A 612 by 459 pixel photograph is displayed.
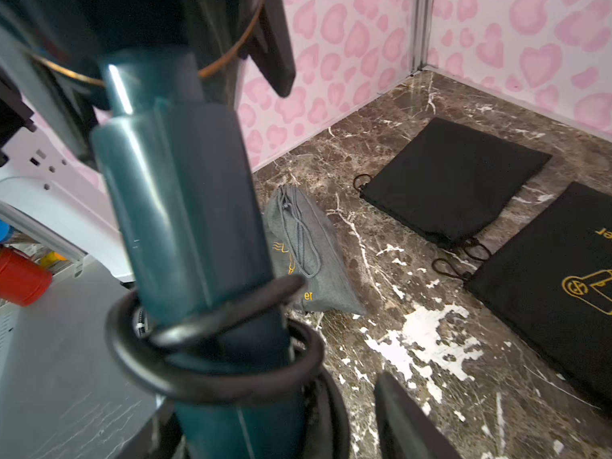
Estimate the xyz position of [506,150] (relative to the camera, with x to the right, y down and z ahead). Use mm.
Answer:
(353, -130, 504)

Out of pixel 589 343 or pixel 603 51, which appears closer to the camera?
pixel 589 343

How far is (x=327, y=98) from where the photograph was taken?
739 mm

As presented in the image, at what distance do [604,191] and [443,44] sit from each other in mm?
475

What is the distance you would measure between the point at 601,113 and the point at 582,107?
0.03m

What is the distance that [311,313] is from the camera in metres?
0.43

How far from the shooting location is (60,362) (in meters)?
0.48

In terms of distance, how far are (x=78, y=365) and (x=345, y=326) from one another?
49.8cm

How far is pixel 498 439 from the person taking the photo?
30.8 centimetres

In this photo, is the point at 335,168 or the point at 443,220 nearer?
the point at 443,220

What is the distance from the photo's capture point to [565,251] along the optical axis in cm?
39.5

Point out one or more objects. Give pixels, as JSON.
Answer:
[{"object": "black cord", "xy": [226, 388]}]

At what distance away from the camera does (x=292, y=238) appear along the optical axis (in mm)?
399

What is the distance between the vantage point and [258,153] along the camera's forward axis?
0.74 meters

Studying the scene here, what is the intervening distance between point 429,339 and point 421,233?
0.16 m

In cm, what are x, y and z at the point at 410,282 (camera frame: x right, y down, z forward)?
(15.8, 7.5, 42.6)

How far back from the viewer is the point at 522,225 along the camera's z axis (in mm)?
438
